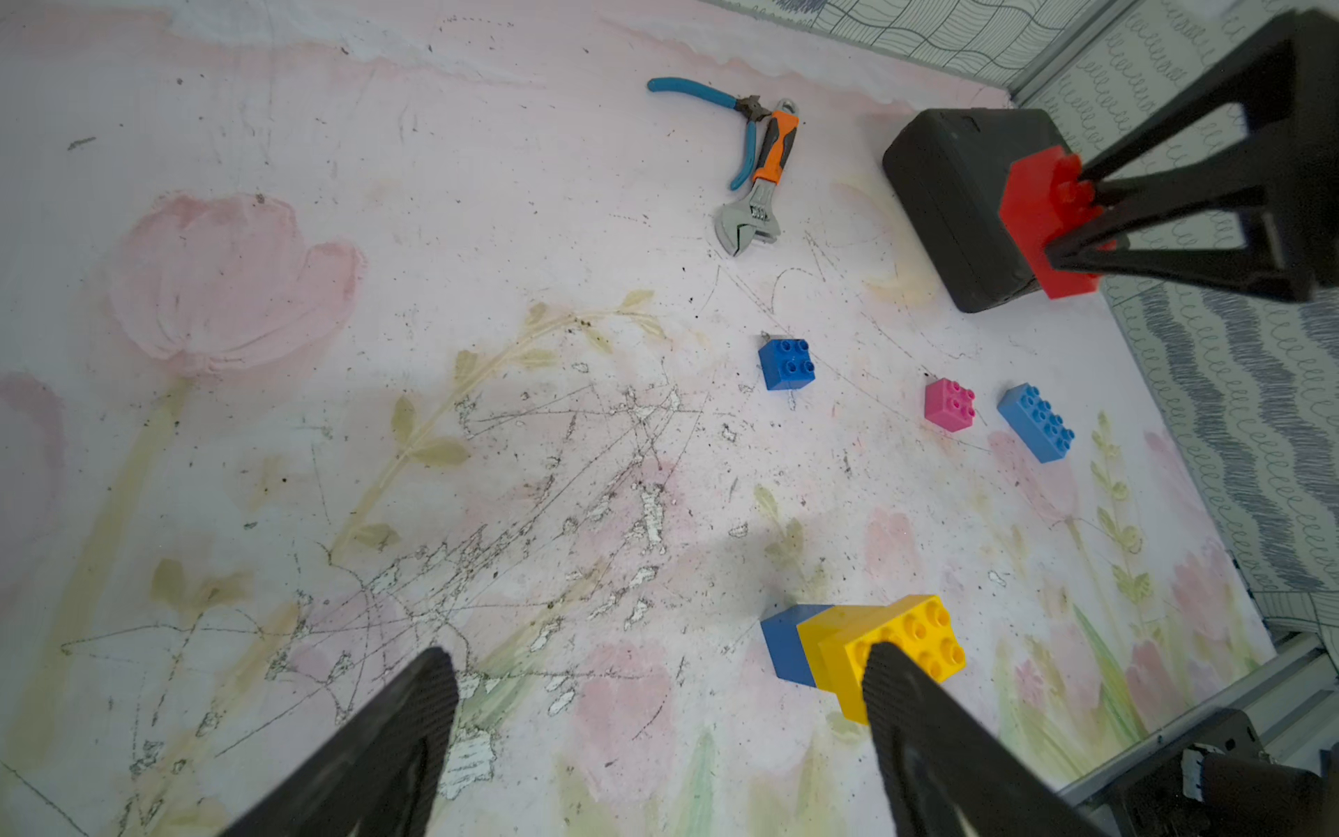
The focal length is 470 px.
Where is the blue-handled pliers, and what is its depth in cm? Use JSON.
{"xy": [662, 85], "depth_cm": 41.8}
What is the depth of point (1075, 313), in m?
0.55
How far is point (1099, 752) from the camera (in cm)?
35.6
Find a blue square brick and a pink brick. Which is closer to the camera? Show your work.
Blue square brick: pixel (788, 367), depth ≈ 34.4 cm
Pink brick: pixel (950, 411), depth ≈ 39.1 cm
Comparison: 34.4 < 39.1
Closer: blue square brick
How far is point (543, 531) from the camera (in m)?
0.27
